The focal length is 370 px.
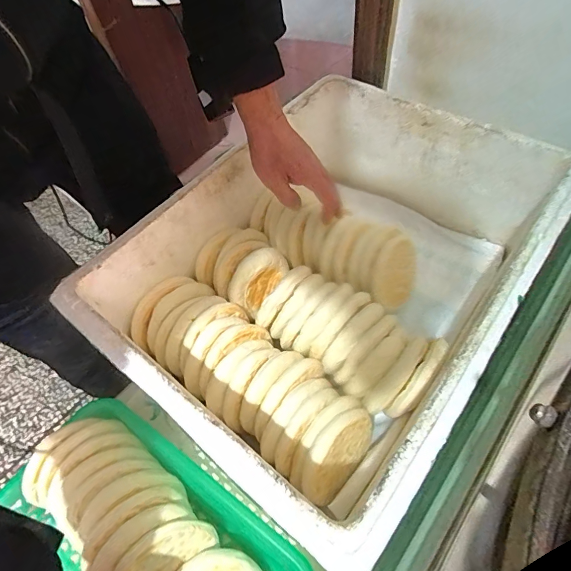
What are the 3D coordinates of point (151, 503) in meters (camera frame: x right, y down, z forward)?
(-0.154, 0.252, 0.432)

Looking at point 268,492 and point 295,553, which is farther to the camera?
point 295,553

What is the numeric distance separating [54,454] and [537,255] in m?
0.598

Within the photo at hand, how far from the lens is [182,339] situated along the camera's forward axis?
1.596 ft

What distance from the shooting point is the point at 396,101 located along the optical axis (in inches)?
22.77

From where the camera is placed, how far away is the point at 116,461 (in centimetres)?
44.4

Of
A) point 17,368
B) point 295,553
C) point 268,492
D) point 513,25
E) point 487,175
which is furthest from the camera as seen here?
point 17,368

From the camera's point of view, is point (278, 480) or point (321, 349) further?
point (321, 349)

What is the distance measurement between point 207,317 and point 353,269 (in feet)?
0.720

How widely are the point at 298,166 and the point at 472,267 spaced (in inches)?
15.48

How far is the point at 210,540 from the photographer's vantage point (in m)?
0.437

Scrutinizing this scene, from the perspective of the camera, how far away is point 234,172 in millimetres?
537

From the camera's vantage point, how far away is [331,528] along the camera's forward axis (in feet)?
0.900

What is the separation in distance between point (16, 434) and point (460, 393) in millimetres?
1094

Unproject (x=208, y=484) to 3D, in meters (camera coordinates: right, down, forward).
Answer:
(-0.088, 0.228, 0.429)

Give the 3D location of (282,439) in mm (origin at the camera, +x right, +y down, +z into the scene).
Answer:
(-4, 169, 409)

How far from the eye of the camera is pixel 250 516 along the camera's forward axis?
40.7 cm

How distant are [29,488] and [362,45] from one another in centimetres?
75.9

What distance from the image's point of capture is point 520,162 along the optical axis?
525mm

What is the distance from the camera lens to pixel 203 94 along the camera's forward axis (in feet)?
1.417

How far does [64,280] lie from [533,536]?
47.2cm

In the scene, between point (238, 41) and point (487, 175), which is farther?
point (487, 175)

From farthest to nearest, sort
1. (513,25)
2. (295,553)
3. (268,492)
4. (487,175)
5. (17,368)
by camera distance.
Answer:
(17,368), (487,175), (513,25), (295,553), (268,492)
